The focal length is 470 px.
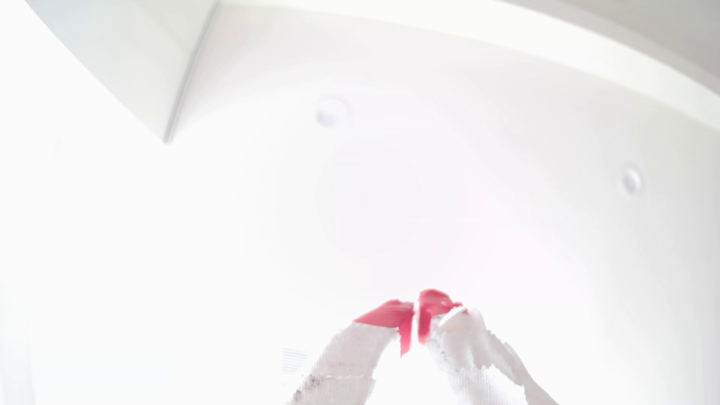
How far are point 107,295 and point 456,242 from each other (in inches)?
9.63

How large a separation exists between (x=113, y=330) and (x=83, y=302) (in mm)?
34

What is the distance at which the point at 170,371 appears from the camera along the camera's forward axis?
26.0 centimetres

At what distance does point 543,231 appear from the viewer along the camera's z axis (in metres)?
0.306

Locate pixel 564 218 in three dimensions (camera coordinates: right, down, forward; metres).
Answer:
(0.134, 0.005, 0.310)

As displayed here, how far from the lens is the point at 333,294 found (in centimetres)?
28.2

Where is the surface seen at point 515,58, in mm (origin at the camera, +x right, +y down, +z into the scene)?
(108, -122, 334)

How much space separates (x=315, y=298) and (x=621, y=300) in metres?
0.227

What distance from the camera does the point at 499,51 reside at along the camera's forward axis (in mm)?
334

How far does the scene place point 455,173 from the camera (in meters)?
0.306

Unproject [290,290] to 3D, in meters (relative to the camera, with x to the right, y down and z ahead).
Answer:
(-0.054, 0.048, 0.278)

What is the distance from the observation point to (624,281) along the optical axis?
12.08 inches

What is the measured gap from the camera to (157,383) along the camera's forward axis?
259 mm

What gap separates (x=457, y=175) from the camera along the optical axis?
1.003 ft

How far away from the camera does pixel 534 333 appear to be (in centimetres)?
29.3
